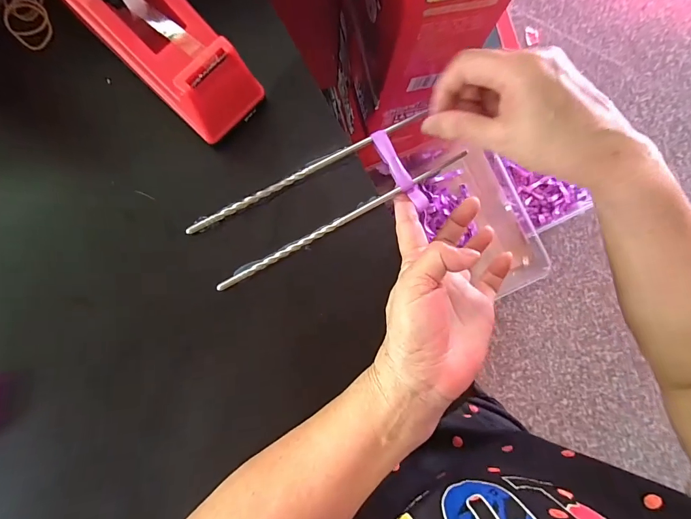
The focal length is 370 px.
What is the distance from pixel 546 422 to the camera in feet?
3.46

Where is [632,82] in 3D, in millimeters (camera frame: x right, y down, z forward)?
(933, -577, 1202)

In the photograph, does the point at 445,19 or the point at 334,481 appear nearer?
the point at 334,481

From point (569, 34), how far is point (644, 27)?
281 millimetres

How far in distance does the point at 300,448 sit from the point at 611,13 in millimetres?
1658

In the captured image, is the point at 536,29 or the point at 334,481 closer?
the point at 334,481

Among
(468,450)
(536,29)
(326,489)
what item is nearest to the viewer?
(326,489)

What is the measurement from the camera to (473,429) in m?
0.35

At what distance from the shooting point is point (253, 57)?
1.016 feet

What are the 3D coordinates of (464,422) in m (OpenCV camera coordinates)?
(0.116, 0.159, 0.363)

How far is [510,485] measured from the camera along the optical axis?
24.4cm

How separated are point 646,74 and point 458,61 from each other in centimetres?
140.2

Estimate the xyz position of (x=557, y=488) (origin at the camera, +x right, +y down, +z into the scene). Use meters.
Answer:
(0.144, 0.155, 0.253)

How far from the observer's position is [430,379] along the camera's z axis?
9.10 inches

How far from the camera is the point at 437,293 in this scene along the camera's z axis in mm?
238

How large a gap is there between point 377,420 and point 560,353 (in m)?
1.05

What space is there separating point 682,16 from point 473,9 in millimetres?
1494

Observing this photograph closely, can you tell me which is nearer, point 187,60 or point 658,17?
point 187,60

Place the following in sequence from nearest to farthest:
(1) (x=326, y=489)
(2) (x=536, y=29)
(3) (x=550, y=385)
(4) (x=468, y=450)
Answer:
(1) (x=326, y=489)
(4) (x=468, y=450)
(3) (x=550, y=385)
(2) (x=536, y=29)

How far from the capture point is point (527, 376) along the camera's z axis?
3.480 feet

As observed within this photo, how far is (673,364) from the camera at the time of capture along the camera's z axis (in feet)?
0.95

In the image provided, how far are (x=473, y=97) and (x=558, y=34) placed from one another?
1263mm

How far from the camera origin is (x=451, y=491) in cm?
25.2
